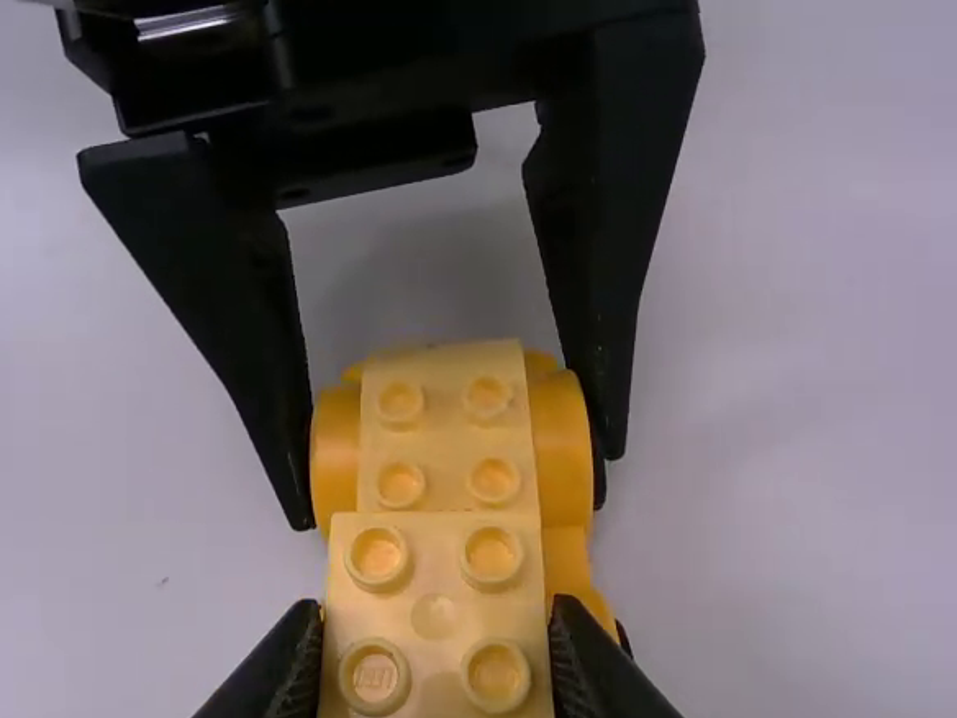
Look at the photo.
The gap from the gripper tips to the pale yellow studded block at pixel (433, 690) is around 0.4 inches.
